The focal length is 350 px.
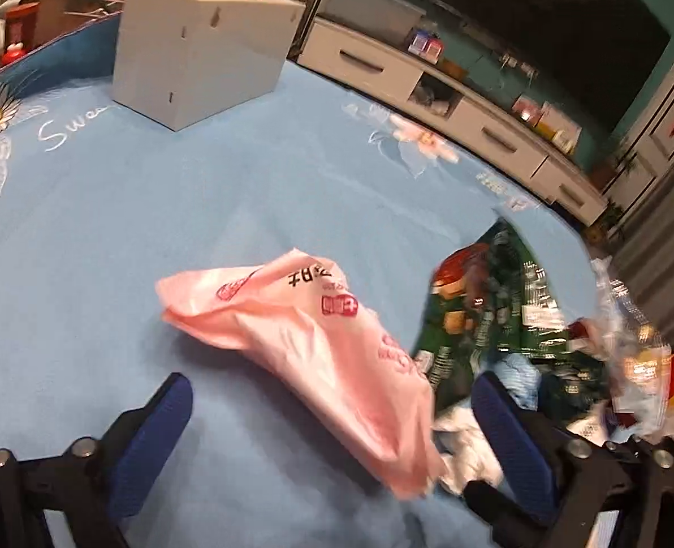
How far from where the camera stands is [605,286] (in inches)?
8.82

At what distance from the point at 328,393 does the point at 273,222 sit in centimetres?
14.8

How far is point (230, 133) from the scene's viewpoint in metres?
0.285

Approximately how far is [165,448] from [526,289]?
24.2 cm

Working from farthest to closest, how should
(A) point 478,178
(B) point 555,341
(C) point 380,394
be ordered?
(A) point 478,178
(B) point 555,341
(C) point 380,394

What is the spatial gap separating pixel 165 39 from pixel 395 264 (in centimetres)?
25.8

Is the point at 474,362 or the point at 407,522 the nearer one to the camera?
the point at 407,522

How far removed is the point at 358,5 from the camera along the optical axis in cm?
137.5

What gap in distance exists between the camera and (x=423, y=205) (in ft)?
1.093

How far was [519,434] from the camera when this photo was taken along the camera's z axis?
0.077m

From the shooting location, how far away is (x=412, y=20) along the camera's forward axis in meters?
1.381

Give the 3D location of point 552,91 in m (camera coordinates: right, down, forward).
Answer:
(1.314, -1.111, 1.603)

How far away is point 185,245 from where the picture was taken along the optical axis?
0.628 feet

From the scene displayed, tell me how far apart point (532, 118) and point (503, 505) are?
2.240 m

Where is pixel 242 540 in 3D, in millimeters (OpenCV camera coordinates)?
(-38, 109, 107)

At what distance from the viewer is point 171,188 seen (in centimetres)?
21.5

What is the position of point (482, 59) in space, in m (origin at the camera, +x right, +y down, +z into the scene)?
(0.838, -1.232, 1.594)

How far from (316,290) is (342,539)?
0.372 ft

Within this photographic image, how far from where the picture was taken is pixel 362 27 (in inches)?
57.37

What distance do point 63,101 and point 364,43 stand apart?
161.2 cm

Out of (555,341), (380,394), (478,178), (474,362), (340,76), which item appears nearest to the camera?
(380,394)

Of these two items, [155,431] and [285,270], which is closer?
[155,431]

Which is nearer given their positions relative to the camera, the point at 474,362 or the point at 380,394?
the point at 380,394
